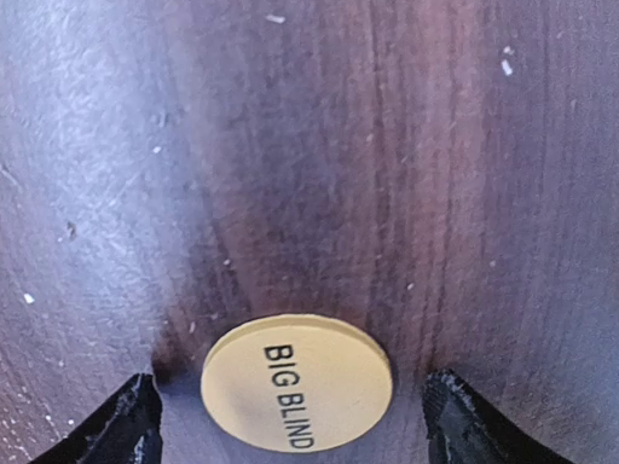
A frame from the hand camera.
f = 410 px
**lateral/vertical alignment correction for the cream BIG BLIND button
Report lengths in millimetres. Roughly is fine. Spell it out.**
Left: zero millimetres and up: six millimetres.

